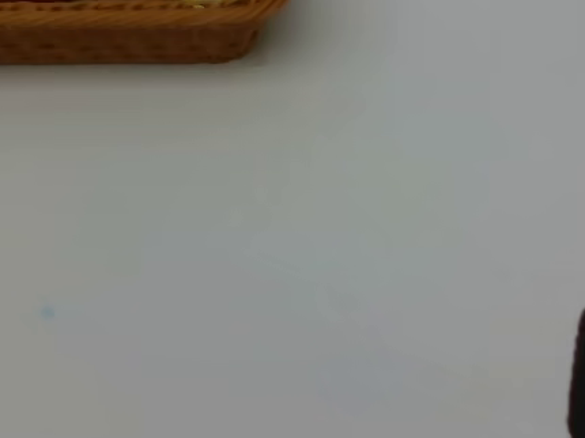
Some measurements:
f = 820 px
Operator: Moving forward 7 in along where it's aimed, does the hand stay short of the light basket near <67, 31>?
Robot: yes
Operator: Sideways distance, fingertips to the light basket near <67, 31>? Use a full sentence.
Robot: I need to move sideways to line up with the light basket near <67, 31>, and the move is 4.0 in to the left.
